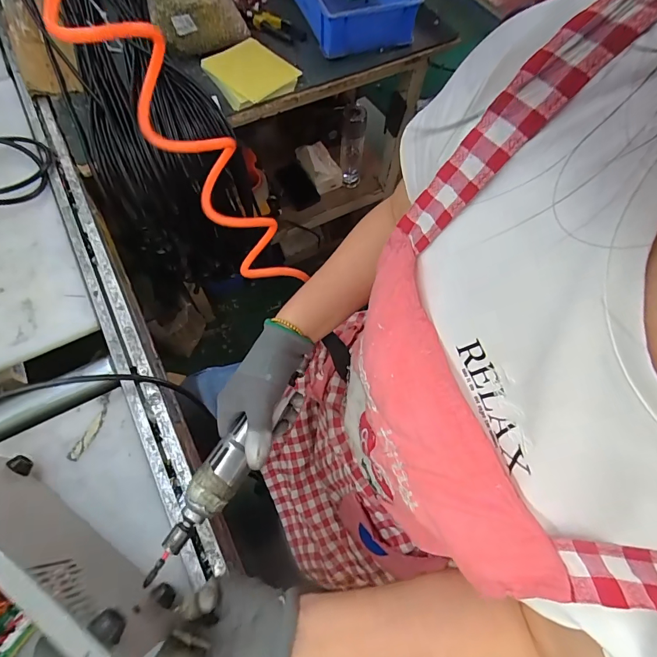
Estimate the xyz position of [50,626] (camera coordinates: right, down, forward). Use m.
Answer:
(-0.197, 0.211, 0.280)

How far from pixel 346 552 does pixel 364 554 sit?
3.1cm

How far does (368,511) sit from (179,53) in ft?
2.910

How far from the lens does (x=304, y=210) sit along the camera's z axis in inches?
46.06

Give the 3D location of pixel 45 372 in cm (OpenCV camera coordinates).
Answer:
(-38.6, 6.0, 53.8)

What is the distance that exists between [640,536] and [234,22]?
39.08 inches

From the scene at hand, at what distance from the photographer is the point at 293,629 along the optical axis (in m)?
0.321

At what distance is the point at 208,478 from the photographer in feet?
1.209

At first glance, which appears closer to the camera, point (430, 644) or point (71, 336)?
point (430, 644)

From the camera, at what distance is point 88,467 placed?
1.532 ft

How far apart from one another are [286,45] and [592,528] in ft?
3.136

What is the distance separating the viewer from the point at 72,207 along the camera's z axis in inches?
24.60

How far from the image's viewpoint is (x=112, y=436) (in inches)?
18.93

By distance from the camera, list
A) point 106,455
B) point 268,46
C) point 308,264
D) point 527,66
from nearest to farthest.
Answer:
point 527,66, point 106,455, point 268,46, point 308,264

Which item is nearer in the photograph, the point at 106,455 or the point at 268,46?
the point at 106,455

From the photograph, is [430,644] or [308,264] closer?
[430,644]

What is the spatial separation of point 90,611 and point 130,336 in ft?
1.009

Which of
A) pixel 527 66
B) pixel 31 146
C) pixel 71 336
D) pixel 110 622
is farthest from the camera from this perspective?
pixel 31 146

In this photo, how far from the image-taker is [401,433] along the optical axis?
0.278 metres

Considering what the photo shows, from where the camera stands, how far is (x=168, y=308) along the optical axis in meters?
1.151

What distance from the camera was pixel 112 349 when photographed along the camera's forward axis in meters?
0.520

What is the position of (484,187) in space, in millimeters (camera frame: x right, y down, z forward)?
(86, -77, 216)

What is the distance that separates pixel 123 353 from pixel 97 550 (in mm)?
229
